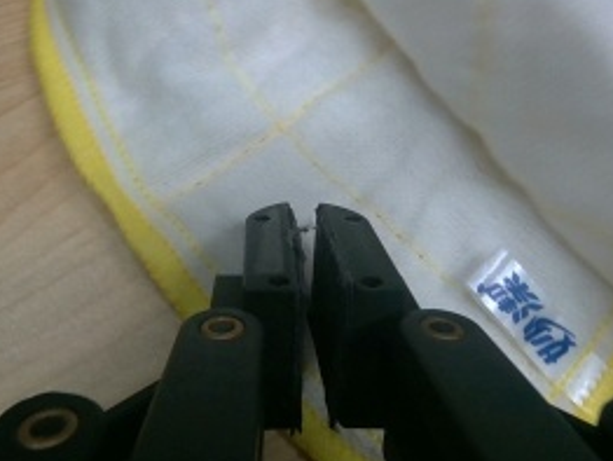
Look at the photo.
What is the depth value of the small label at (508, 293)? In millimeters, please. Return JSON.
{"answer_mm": 104}
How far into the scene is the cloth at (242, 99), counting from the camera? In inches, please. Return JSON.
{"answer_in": 5}
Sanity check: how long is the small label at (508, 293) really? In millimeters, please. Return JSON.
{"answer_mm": 24}
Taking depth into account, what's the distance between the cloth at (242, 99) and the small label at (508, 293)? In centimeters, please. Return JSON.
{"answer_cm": 7}
